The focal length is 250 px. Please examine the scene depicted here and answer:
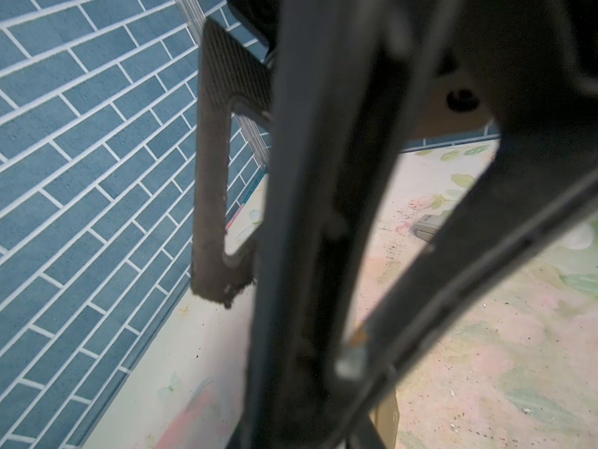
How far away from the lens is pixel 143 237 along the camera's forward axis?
52.7cm

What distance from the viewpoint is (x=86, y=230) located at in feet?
1.47

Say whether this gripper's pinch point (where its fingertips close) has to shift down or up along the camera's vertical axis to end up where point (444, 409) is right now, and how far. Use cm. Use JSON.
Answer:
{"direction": "down", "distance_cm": 12.9}

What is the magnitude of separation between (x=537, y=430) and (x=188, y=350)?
48.7 centimetres

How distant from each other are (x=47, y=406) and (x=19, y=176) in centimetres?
34.3

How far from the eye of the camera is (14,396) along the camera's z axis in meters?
0.36

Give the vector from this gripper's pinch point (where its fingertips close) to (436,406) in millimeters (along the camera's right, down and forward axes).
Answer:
(152, 128, 170)

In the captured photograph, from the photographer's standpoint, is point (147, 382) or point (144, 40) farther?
point (144, 40)

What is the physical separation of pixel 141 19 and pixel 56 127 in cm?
27.7

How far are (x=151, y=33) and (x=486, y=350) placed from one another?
78.2 centimetres

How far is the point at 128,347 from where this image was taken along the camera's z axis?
497 mm

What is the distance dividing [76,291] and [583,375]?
0.70 meters

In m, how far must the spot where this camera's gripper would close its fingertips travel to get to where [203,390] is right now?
0.38

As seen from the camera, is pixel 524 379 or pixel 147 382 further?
pixel 147 382

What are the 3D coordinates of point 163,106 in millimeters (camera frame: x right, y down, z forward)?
(-296, -239, 575)

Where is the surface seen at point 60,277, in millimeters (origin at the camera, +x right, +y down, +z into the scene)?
(-394, 82, 414)

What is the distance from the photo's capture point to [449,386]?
26.7 centimetres

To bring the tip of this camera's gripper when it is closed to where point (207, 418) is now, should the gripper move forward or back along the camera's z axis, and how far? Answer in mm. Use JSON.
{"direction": "forward", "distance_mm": 259}

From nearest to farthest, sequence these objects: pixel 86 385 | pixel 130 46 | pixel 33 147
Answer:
pixel 33 147 < pixel 86 385 < pixel 130 46

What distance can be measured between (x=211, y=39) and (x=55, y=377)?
574 millimetres

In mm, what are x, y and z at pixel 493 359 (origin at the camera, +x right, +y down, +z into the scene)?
(221, 142, 270)

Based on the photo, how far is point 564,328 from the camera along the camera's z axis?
26.6 cm

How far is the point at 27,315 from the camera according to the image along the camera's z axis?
38.0 cm

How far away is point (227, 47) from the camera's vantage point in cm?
8.0

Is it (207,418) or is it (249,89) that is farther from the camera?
(207,418)

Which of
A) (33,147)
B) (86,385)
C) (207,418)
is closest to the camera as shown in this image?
(207,418)

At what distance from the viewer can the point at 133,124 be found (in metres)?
0.52
